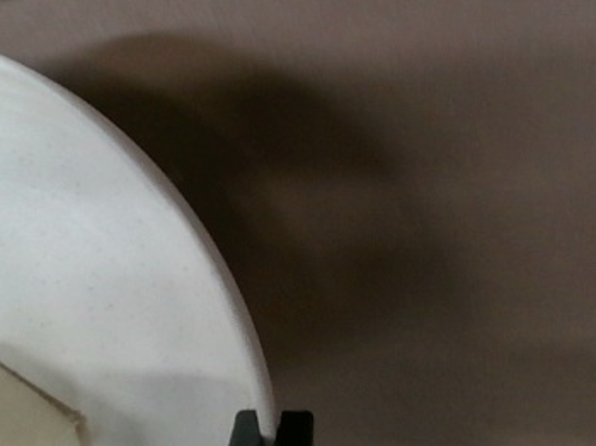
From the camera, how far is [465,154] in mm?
164

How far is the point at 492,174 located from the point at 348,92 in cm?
4.3

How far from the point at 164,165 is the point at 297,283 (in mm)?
54

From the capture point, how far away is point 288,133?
7.14 inches

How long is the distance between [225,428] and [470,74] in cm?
11.1

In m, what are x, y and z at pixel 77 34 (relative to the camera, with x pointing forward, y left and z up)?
(0.200, 0.067, 0.057)

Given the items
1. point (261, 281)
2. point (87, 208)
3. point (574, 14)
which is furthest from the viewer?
point (261, 281)

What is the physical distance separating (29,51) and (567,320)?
178 mm

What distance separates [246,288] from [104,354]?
0.147 feet

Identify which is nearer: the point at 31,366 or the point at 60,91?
the point at 60,91

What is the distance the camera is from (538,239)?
0.163 meters

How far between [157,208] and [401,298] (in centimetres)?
7.0

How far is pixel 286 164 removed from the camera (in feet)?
0.605

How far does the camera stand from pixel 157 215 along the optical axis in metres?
0.168

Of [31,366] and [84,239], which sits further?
[31,366]

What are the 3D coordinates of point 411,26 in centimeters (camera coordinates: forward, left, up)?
(16.0, -2.8, 4.8)

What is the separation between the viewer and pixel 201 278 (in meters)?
0.168

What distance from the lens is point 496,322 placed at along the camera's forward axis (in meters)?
0.174

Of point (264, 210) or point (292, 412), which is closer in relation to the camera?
point (292, 412)

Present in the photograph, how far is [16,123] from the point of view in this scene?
177 millimetres

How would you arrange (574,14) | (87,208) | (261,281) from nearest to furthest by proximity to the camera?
(574,14), (87,208), (261,281)

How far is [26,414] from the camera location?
0.195 meters

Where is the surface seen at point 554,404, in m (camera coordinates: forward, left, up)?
(0.174, -0.068, -0.048)
